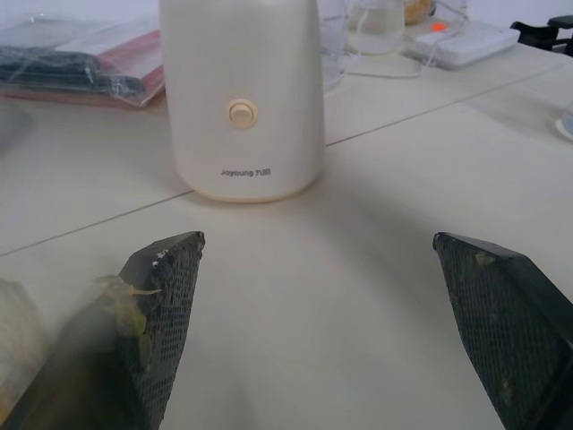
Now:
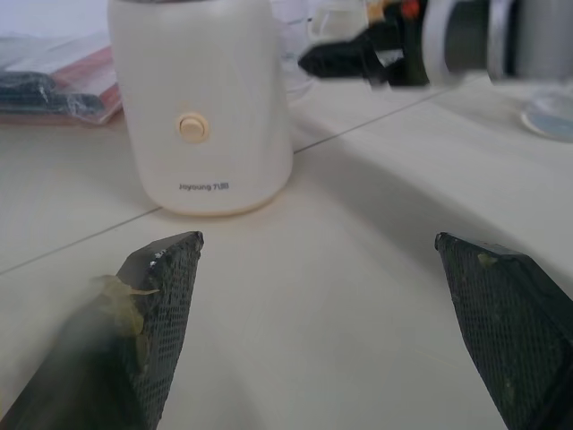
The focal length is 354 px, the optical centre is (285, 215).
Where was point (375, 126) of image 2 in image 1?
[407, 125]
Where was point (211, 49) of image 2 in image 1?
[262, 40]
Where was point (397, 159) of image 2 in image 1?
[427, 159]
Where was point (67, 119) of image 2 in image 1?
[109, 100]
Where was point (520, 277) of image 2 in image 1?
on the gripper
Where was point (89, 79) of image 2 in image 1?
[133, 62]
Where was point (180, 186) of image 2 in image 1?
[222, 172]
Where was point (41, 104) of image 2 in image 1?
[86, 84]
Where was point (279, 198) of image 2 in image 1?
[311, 188]
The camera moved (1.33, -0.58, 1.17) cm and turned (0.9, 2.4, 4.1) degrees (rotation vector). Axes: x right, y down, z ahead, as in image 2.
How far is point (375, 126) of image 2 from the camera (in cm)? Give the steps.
Same point in image 1: (407, 125)
Lens distortion: small
Corrected for the turn = (407, 125) rotated by (-0.9, -2.4, -4.1) degrees = (384, 124)
Parallax in x = 384 - 375 = 9 px, too small to triangulate
Depth by eye: about 39.5 cm
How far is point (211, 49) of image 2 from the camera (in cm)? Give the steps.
Same point in image 1: (262, 40)
Lens distortion: small
Corrected for the turn = (262, 40) rotated by (-0.9, -2.4, -4.1) degrees = (235, 49)
Parallax in x = 235 - 211 = 24 px
Pixels from centre = 235 - 285 = -50 px
Depth = (focal length * move right - pixels from centre * move ahead) / parallax = (354 * 1.33 - (-50) * 1.17) / 24 = (470.82 - (-58.5)) / 24 = 529.32 / 24 = 22.1 cm
